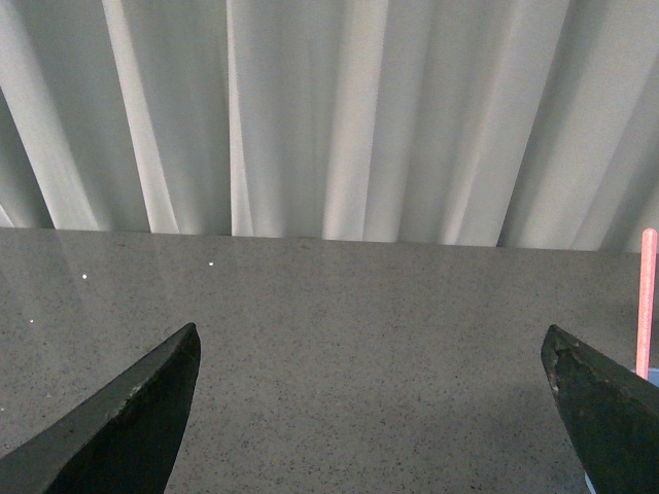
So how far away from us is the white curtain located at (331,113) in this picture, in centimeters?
around 57.5 cm
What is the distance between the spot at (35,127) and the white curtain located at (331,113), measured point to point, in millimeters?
around 412 mm
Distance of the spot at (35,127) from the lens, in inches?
around 22.3 in
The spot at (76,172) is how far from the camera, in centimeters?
around 60.9 cm
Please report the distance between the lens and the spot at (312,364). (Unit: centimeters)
around 44.3 cm
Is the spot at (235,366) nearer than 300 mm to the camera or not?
no
